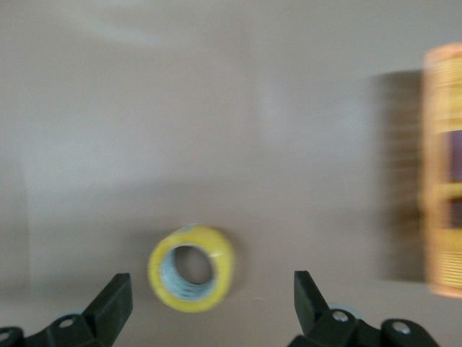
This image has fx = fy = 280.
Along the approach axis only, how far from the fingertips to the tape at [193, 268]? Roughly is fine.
0.25 m

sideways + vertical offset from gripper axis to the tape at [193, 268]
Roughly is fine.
Left: 0.05 m, down: 0.11 m

